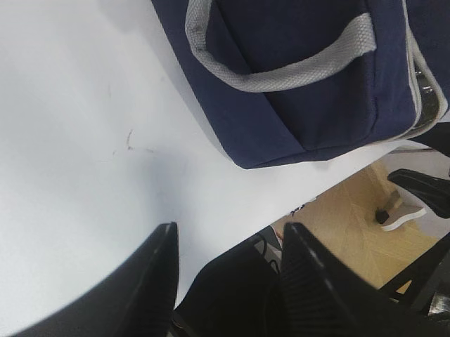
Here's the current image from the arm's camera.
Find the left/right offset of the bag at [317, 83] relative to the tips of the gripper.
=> To be in line with the bag at [317, 83], the fingertips should slide 2.3 in to the right.
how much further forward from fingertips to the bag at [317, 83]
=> The forward offset of the bag at [317, 83] from the gripper's fingertips along the approach axis is 5.4 in.
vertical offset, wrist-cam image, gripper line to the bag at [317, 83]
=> From the hand camera's perspective, the bag at [317, 83] is offset from the gripper centerline by 1.3 in up.
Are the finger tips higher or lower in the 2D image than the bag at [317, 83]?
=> In the 2D image, the finger tips appear lower than the bag at [317, 83].
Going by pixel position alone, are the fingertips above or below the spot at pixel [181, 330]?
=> The fingertips appear above the spot at pixel [181, 330] in the 2D image.
